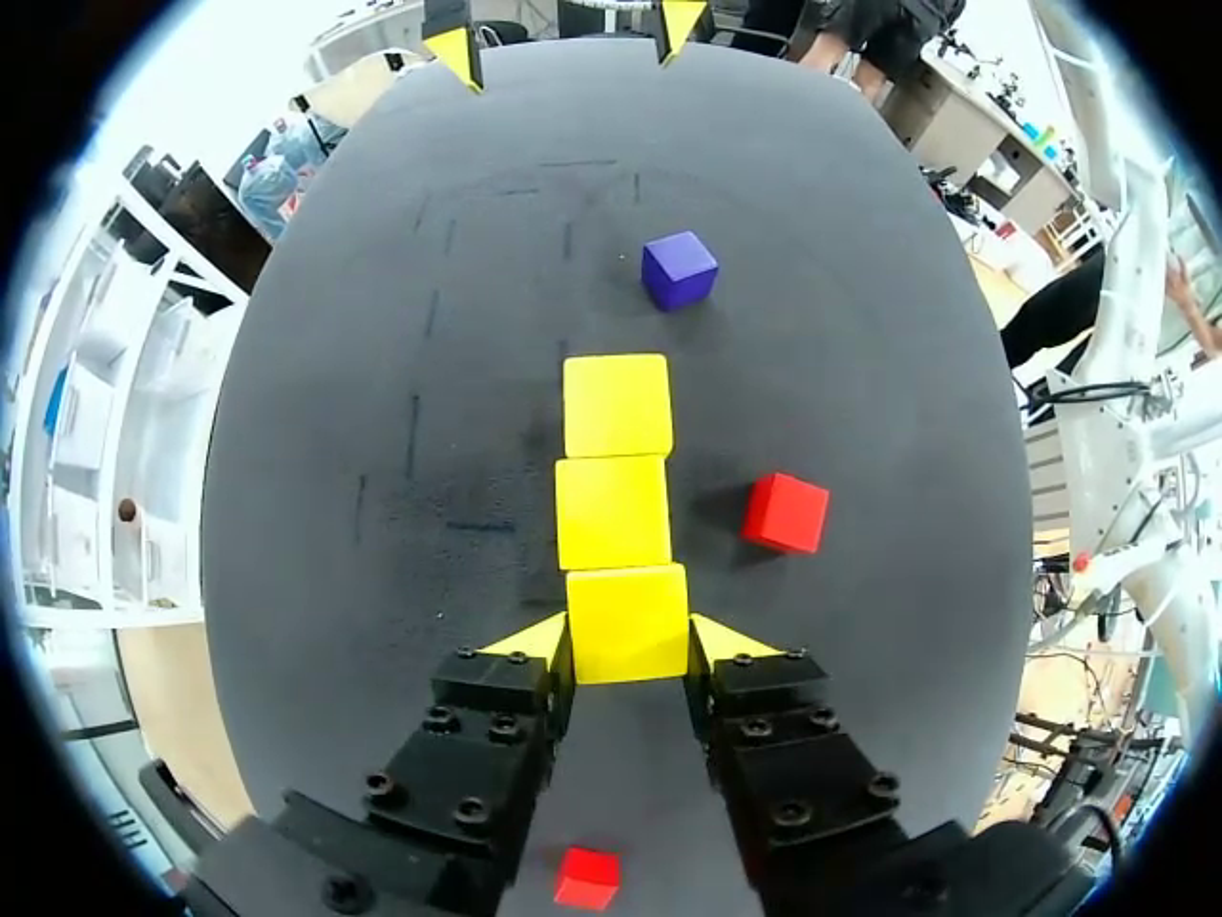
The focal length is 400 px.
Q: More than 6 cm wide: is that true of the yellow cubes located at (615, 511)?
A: no
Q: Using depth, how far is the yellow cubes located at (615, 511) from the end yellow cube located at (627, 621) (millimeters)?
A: About 29 mm.
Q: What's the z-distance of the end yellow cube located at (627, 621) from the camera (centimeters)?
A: About 9.9 cm.
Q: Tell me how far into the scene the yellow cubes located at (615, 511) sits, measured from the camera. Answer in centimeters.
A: The depth is 10.4 cm.
